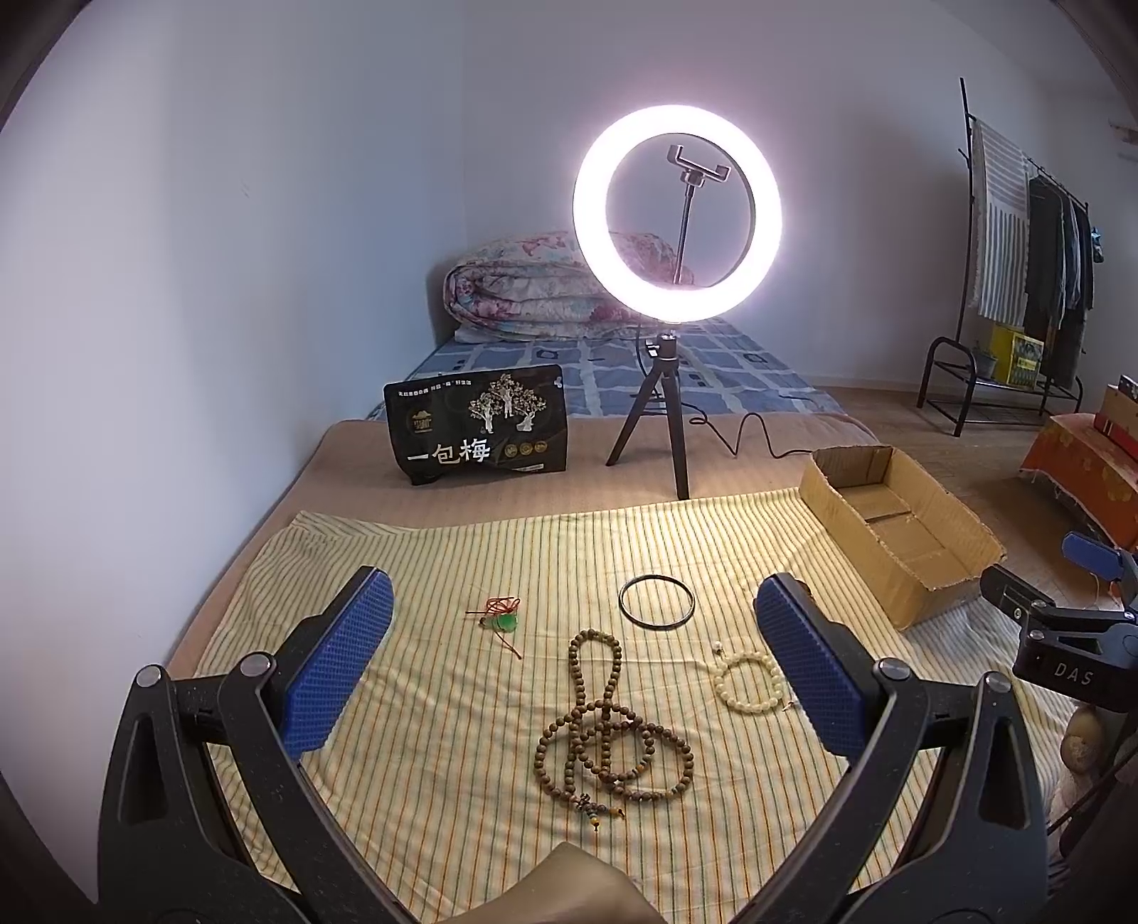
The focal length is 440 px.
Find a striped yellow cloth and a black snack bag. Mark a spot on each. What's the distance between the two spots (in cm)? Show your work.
Striped yellow cloth: at (424, 768), depth ≈ 23.8 cm
Black snack bag: at (499, 418), depth ≈ 55.7 cm
Offset across the image ≈ 26.6 cm
Depth offset = 55.7 - 23.8 = 31.9 cm
Distance = sqrt(offset across the image^2 + depth offset^2) = sqrt(26.6^2 + 31.9^2) = 41.5 cm
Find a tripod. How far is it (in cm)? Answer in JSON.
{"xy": [666, 360], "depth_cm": 51.6}
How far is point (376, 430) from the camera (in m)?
0.694
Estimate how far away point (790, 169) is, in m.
1.396
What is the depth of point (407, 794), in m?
0.216
